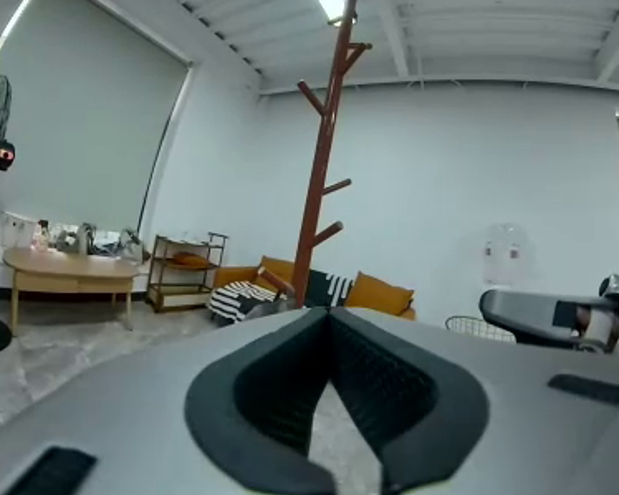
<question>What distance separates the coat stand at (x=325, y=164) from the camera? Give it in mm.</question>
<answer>Approximately 499 millimeters</answer>
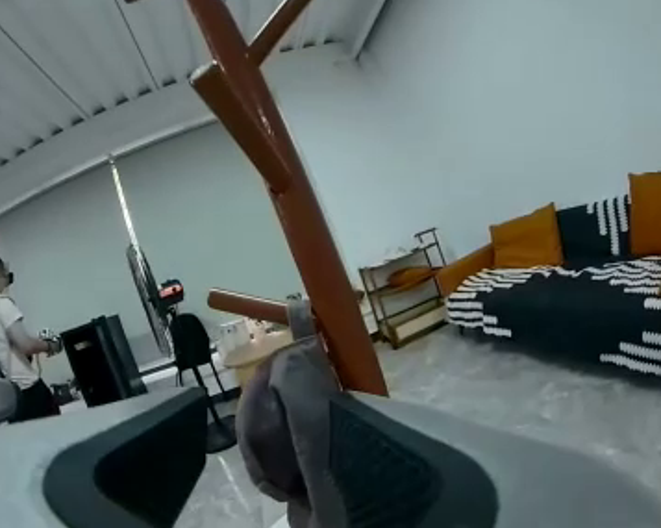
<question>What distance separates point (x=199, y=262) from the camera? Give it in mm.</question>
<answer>Approximately 2338 millimeters</answer>
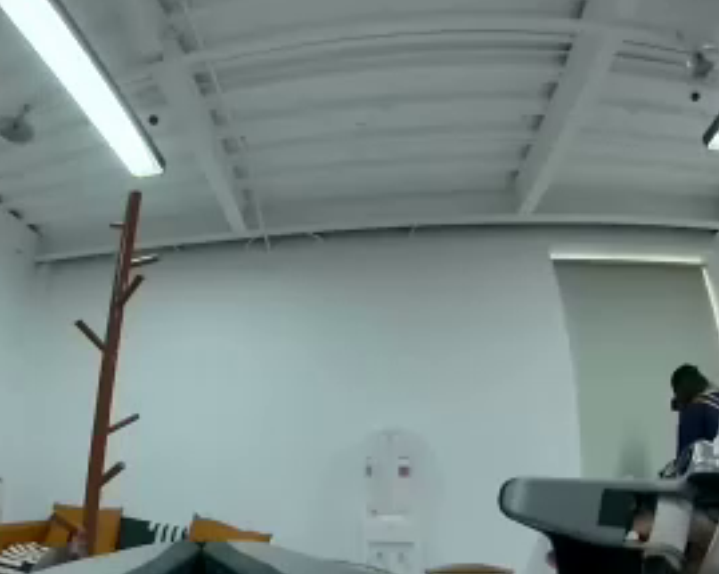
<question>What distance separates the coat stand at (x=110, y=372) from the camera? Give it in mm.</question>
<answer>Approximately 695 millimeters</answer>
